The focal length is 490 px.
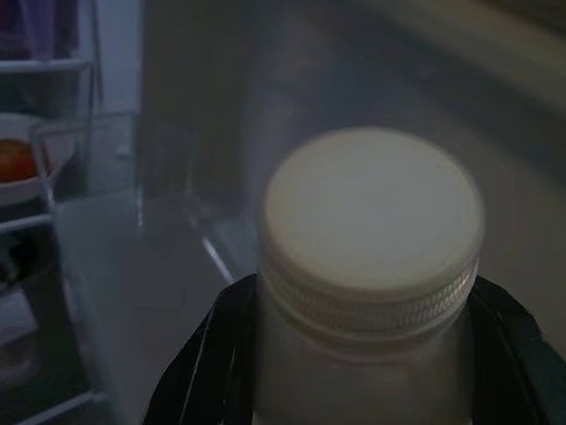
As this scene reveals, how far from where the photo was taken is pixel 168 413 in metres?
0.072

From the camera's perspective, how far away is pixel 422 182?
8.1 cm

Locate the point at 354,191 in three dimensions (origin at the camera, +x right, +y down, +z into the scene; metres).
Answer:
(0.012, -0.003, 0.079)

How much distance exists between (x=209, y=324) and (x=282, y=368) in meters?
0.015

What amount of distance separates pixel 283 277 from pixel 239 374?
0.062ft

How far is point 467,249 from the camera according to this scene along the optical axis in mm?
73

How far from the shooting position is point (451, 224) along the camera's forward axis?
7.5 centimetres

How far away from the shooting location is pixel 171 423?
0.231 feet

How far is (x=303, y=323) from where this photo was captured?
0.246 ft

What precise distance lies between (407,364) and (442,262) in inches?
0.73

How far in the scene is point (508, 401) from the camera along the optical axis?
0.073m

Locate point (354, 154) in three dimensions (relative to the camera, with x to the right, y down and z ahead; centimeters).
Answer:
(1.2, -1.0, 8.6)

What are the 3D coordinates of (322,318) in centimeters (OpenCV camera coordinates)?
(0.6, 1.5, 7.2)

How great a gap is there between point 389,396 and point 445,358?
0.011 meters

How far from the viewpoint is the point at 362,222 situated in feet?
0.246

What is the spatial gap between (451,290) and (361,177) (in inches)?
0.90

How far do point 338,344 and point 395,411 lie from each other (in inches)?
0.69

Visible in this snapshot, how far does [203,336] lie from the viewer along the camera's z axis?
3.28 inches
